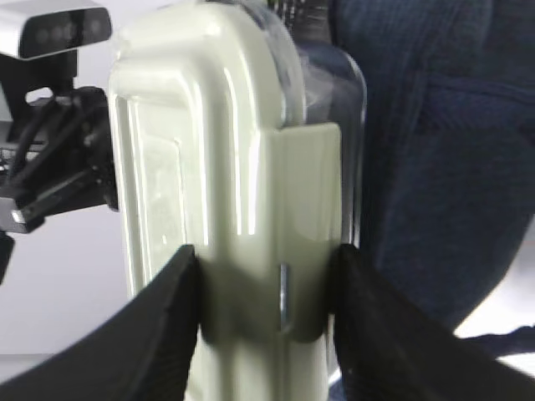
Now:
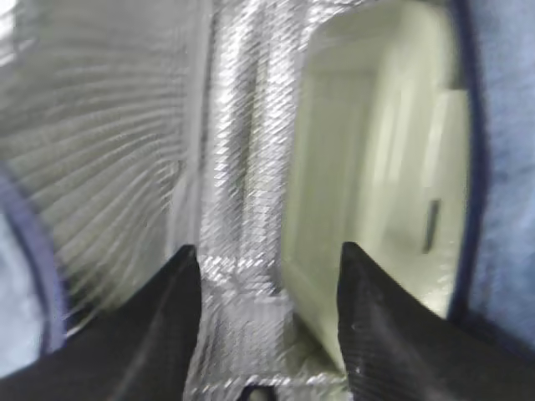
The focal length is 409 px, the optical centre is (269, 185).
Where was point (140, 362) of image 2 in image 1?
on the gripper
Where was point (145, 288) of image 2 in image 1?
on the gripper
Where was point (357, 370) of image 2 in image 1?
on the gripper
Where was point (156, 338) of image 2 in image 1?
on the gripper
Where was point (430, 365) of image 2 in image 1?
on the gripper
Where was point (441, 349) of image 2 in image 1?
on the gripper
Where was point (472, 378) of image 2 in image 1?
on the gripper
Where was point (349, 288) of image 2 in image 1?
on the gripper
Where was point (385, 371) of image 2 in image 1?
on the gripper
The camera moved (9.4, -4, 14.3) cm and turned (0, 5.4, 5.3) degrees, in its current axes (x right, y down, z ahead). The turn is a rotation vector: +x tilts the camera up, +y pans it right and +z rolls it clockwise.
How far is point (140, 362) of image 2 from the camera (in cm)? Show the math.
Same point in image 1: it moves with the camera, so can't triangulate
Depth by eye ≈ 6.7 cm
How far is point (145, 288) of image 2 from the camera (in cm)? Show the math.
Same point in image 1: it moves with the camera, so can't triangulate
Depth by eye ≈ 8.9 cm
